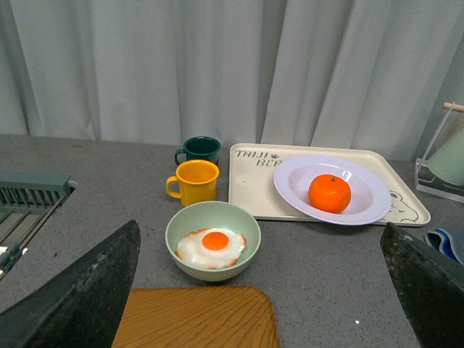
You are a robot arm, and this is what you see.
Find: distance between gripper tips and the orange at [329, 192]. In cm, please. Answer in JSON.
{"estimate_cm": 44.0}
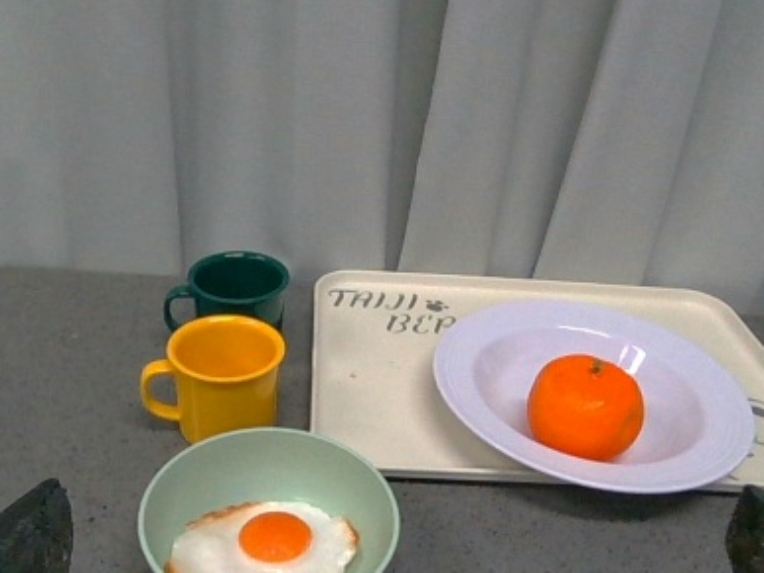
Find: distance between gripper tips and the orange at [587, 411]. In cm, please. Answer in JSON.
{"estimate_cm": 43.7}
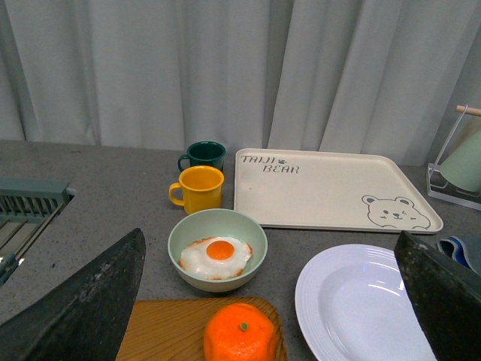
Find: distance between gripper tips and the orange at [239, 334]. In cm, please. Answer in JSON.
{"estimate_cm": 22.2}
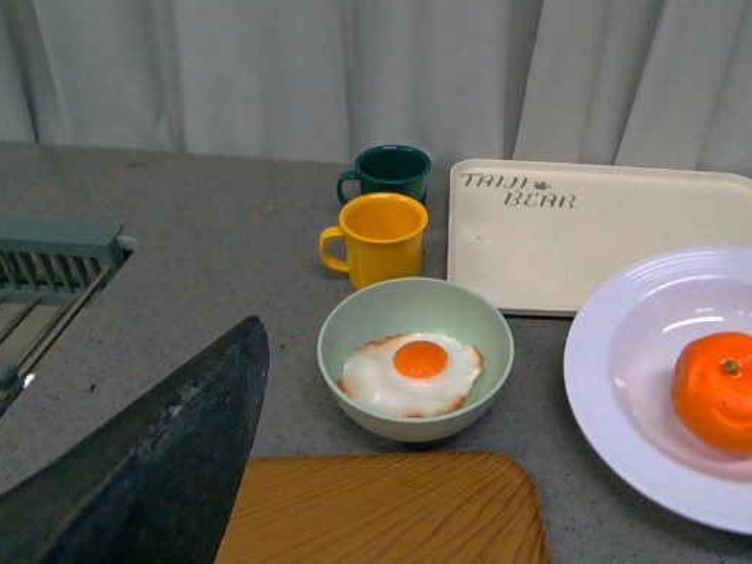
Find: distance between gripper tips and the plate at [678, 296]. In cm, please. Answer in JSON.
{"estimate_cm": 42.0}
